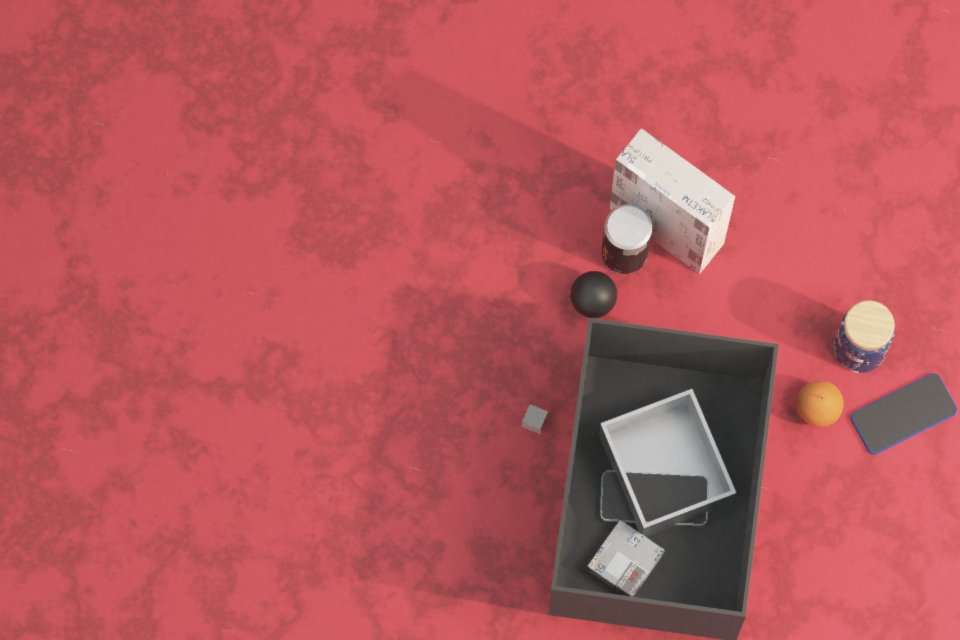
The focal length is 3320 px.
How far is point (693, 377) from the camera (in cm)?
465.4
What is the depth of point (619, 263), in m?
4.653
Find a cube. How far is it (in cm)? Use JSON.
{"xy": [534, 419], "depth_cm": 461.1}
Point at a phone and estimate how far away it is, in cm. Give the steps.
Pixel: (904, 413)
Endpoints: (860, 435), (948, 391)
Apparent size = √((948 - 860)² + (435 - 391)²) = 98 px
Actual size ≈ 13.9 cm
Distance = focal length × actual size / apparent size = 3320 × 13.9 / 98 = 470.9 cm
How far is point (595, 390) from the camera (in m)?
4.649
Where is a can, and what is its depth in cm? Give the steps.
Pixel: (626, 239)
Endpoints: (603, 235), (649, 242)
Apparent size = √((649 - 603)² + (242 - 235)²) = 47 px
Actual size ≈ 6.5 cm
Distance = focal length × actual size / apparent size = 3320 × 6.5 / 47 = 459.1 cm
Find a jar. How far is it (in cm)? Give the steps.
Pixel: (864, 336)
Endpoints: (840, 326), (888, 346)
Apparent size = √((888 - 840)² + (346 - 326)²) = 52 px
Actual size ≈ 7.1 cm
Distance = focal length × actual size / apparent size = 3320 × 7.1 / 52 = 453.3 cm
